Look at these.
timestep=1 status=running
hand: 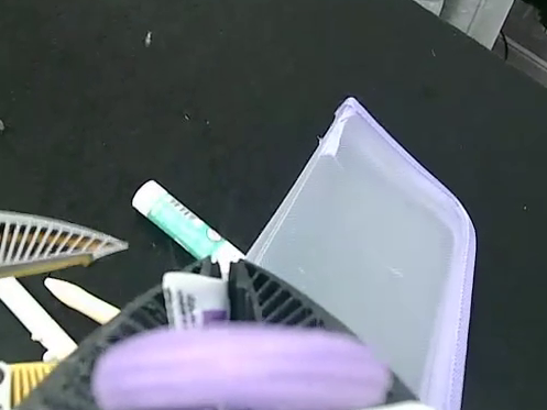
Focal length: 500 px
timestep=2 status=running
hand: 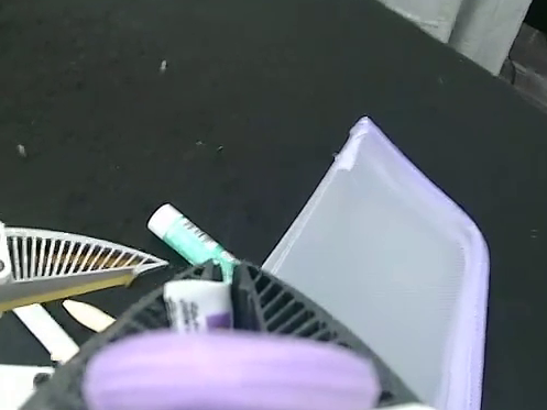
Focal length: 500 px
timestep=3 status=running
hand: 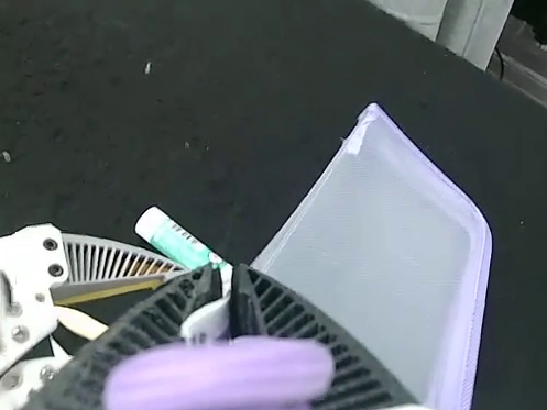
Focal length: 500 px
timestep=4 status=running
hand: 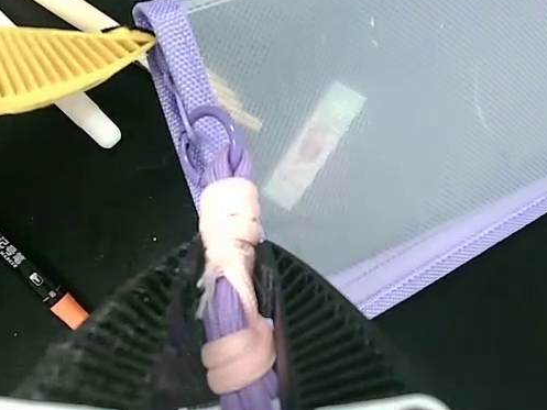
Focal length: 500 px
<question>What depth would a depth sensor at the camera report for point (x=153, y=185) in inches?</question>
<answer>The camera is 9.0 inches from point (x=153, y=185).</answer>
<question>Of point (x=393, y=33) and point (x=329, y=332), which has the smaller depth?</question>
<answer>Point (x=329, y=332) is closer to the camera.</answer>
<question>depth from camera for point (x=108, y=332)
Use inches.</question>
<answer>Point (x=108, y=332) sits about 3.8 inches away.</answer>
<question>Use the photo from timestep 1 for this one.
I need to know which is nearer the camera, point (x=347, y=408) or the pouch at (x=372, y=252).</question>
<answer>Point (x=347, y=408) is nearer the lens.</answer>
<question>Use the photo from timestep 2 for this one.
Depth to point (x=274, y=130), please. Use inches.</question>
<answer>It's roughly 14.5 inches from the lens.</answer>
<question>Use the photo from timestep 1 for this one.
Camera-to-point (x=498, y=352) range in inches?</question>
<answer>Around 12.3 inches.</answer>
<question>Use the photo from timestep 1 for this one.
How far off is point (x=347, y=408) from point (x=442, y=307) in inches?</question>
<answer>Straight line: 10.0 inches.</answer>
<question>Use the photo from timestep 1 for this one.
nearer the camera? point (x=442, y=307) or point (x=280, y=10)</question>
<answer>Closer: point (x=442, y=307)</answer>
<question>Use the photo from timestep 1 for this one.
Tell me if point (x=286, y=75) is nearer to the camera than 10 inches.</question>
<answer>No</answer>
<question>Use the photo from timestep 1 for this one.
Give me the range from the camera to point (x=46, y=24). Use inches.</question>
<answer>Its depth is about 14.1 inches.</answer>
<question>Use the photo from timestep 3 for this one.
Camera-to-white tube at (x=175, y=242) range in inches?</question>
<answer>It's 12.1 inches away.</answer>
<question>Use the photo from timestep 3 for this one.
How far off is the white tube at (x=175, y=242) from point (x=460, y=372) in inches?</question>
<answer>Approximately 7.5 inches.</answer>
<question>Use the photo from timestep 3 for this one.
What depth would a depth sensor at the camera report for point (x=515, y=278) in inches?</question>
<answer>13.5 inches from the camera.</answer>
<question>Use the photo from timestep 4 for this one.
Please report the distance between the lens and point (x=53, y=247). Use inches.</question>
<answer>Close to 8.9 inches.</answer>
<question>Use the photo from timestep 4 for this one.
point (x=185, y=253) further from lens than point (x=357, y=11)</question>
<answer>No</answer>
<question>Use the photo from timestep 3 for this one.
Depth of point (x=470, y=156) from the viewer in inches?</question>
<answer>It's 15.0 inches away.</answer>
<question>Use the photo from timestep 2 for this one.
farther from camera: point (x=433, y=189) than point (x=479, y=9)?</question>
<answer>No</answer>
